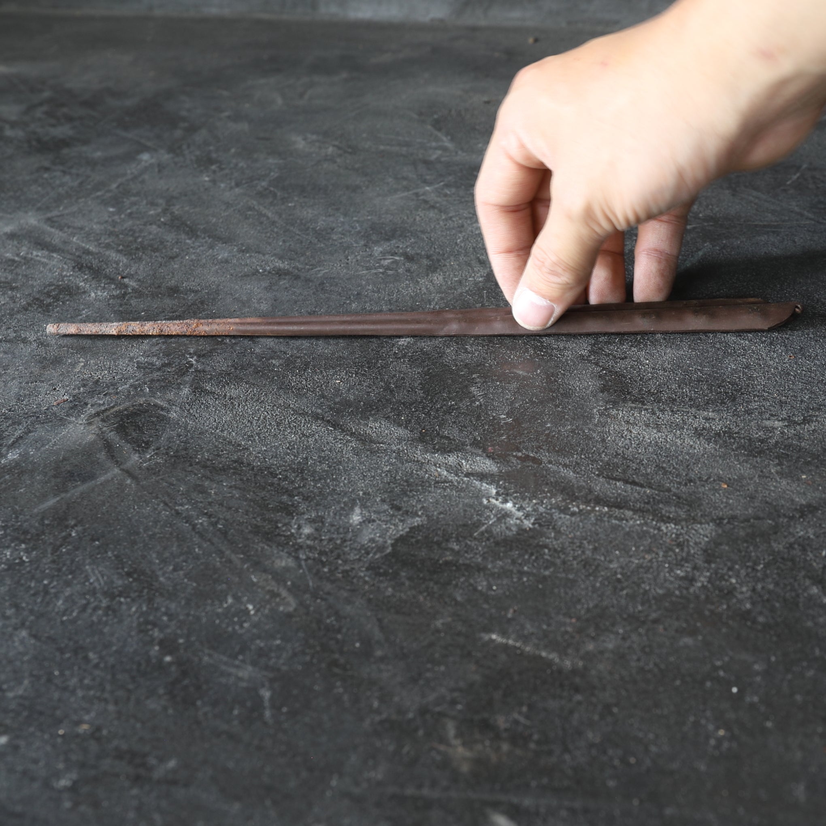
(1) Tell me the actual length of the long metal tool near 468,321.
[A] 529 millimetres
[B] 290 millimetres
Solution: B
